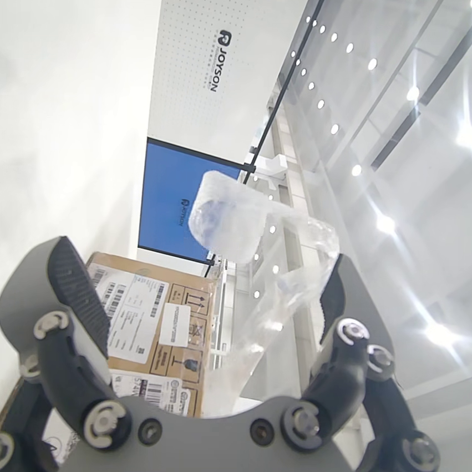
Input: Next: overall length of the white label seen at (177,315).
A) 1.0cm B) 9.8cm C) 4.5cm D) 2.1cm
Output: C
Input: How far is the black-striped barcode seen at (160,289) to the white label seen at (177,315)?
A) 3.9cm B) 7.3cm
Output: A
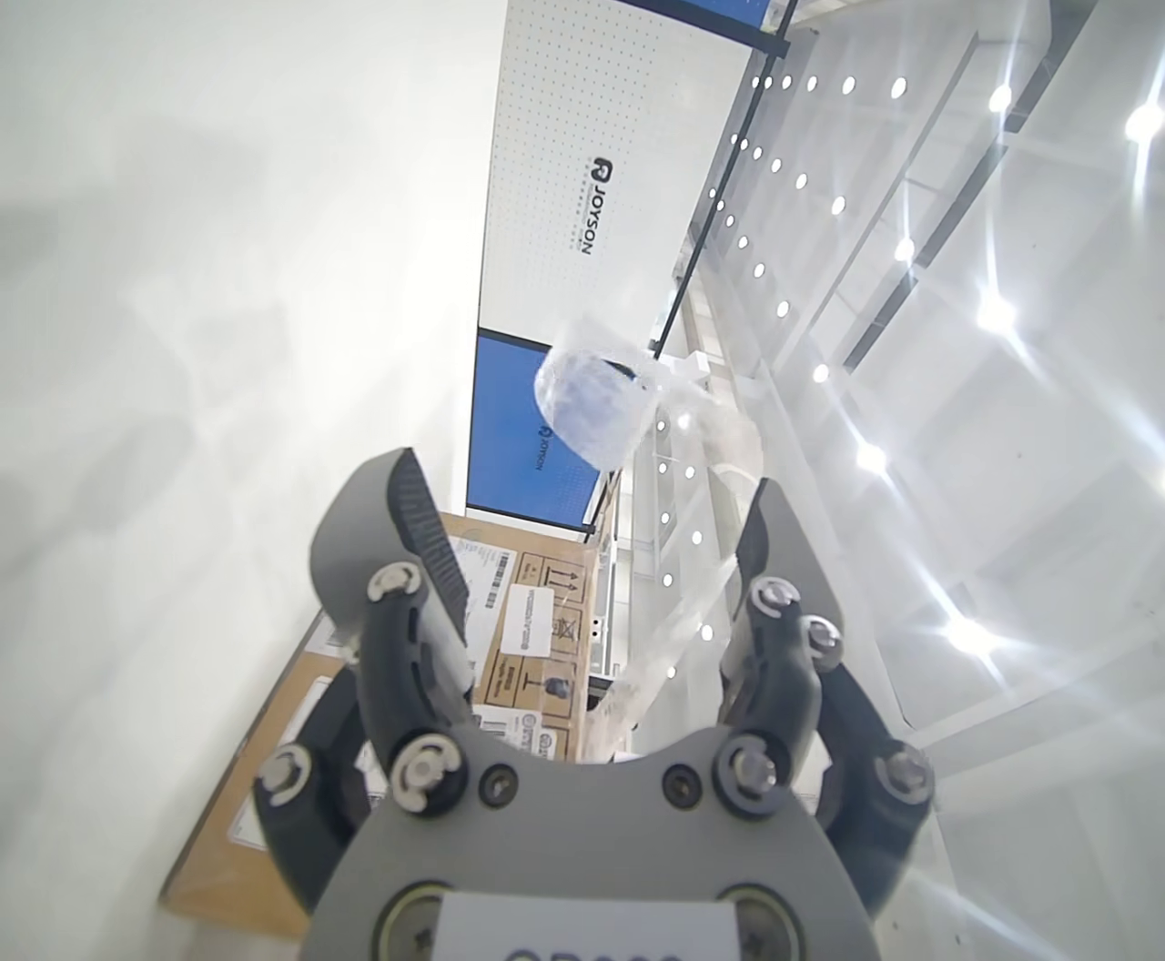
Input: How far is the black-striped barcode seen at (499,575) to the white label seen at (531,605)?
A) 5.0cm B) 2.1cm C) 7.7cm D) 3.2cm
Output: D
